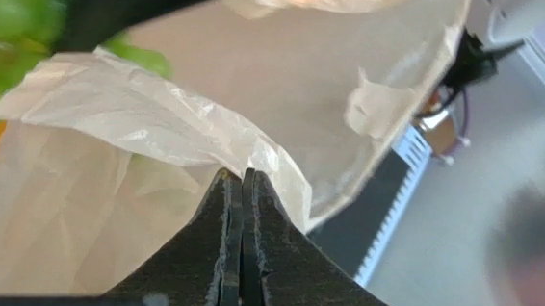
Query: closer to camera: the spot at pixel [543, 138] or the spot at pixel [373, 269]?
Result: the spot at pixel [373, 269]
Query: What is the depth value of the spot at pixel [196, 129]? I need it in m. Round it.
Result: That's 0.16 m.
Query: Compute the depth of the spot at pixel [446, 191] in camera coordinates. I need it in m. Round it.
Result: Around 0.68 m.
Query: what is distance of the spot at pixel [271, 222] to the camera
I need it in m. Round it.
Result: Approximately 0.11 m.
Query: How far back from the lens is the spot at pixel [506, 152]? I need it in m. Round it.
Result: About 0.77 m from the camera.
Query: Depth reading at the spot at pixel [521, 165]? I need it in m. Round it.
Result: About 0.78 m from the camera.
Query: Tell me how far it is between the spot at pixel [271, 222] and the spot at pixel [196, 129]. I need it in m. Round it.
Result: Looks like 0.06 m.
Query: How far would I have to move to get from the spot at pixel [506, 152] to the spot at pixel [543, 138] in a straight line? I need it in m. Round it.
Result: About 0.09 m, straight-line.
